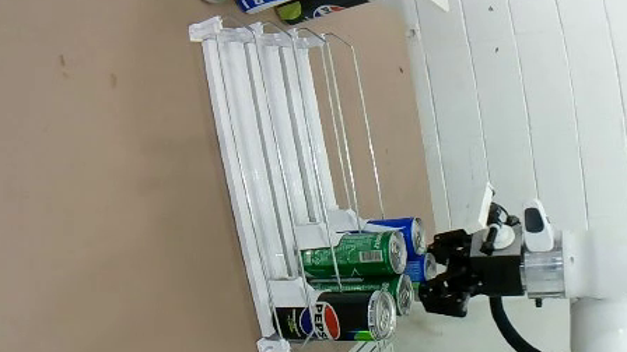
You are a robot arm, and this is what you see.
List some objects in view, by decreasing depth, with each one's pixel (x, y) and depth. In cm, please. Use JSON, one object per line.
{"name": "blue soda can", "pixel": [420, 268], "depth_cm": 67.3}
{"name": "blue soda can", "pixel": [410, 228], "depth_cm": 64.6}
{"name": "green soda can", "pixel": [400, 288], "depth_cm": 60.0}
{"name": "green soda can", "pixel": [356, 254], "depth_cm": 59.1}
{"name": "black soda can", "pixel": [335, 316], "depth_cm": 53.4}

